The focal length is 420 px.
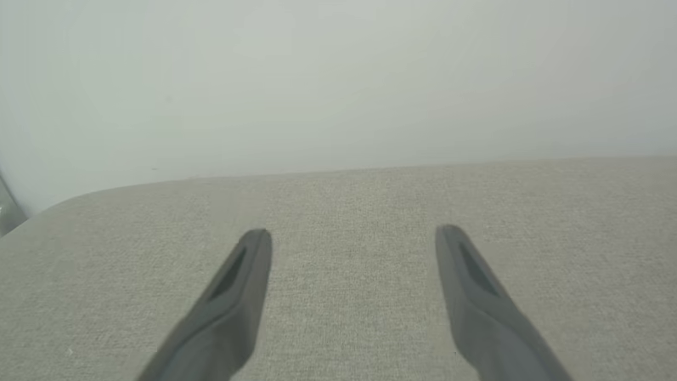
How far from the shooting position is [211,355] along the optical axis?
75 millimetres

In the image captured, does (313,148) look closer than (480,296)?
No

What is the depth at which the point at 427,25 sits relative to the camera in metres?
0.563

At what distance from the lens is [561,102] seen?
0.588 metres

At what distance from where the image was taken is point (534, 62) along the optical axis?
1.862 ft

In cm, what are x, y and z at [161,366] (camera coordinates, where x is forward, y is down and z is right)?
(7.0, 2.9, -2.9)

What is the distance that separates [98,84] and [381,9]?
1.417 feet

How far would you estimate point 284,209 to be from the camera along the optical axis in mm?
391

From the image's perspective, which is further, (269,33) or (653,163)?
(269,33)

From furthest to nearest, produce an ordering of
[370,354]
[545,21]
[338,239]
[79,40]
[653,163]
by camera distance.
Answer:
[79,40] > [545,21] > [653,163] > [338,239] > [370,354]

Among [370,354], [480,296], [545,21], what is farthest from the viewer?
[545,21]

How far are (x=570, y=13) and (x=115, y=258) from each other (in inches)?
23.64

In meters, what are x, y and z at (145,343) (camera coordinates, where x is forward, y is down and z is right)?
(0.261, 0.094, -0.118)

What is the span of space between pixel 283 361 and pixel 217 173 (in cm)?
50.8

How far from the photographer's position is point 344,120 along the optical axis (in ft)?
2.084

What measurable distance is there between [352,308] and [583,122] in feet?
1.710

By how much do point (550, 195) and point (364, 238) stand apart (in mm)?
175

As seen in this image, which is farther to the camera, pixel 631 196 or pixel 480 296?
pixel 631 196

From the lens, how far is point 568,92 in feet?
1.905

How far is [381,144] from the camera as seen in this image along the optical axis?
64.7 cm

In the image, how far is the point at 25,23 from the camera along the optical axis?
0.618m

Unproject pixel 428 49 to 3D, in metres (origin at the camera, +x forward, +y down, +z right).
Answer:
(0.576, -0.195, 0.126)

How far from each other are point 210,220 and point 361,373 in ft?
0.735
